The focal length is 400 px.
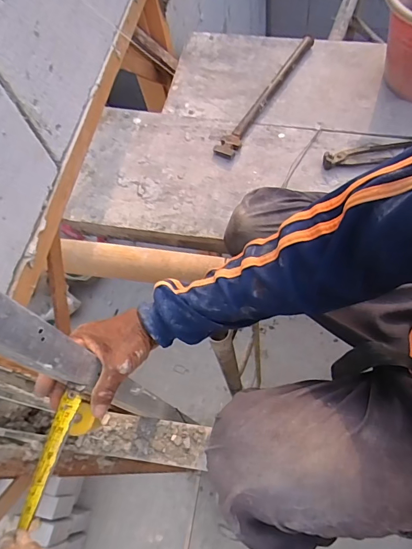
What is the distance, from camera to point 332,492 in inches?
12.75

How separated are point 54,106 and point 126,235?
0.28 metres

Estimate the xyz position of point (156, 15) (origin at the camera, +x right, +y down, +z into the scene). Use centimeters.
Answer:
(-11.1, -61.2, 100.4)

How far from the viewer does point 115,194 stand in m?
0.85

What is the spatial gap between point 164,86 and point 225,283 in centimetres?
87.4

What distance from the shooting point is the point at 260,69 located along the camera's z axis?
39.88 inches

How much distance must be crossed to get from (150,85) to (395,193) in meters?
0.95

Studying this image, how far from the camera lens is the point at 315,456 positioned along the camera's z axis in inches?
12.77

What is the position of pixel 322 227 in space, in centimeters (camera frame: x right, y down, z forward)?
(11.7, -4.6, 38.8)

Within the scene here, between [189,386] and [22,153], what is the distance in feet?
7.73

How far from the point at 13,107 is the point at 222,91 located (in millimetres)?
573

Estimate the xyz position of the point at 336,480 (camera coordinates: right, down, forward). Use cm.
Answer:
(11.4, 17.9, 32.4)

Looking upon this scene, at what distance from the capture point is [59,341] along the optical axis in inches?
15.19

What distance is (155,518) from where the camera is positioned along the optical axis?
2.44m

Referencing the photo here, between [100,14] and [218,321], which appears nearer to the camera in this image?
[218,321]

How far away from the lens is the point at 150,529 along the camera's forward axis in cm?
242.0

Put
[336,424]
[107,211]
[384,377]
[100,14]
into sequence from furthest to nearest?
[107,211], [100,14], [384,377], [336,424]

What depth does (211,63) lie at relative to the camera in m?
1.04

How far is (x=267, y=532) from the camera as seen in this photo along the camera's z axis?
0.35 m

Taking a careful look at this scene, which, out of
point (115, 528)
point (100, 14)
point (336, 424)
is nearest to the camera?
point (336, 424)

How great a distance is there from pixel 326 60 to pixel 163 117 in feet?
1.42

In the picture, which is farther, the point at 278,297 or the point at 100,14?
the point at 100,14

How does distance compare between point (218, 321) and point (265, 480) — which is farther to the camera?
point (218, 321)
